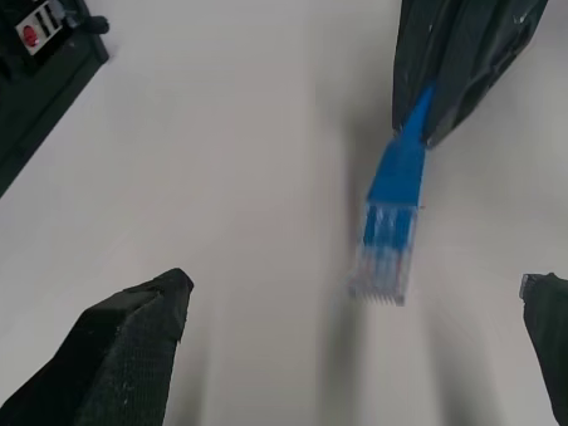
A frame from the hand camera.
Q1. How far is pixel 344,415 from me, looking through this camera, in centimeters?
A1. The depth is 14.1 cm.

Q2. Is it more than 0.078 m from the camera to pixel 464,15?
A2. yes

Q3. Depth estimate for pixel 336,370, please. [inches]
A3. It's roughly 5.9 in from the lens.

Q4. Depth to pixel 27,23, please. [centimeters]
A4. Approximately 24.8 cm.

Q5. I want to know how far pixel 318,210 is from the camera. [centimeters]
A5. That's 19.7 cm.

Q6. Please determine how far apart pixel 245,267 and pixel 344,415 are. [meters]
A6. About 0.066 m.

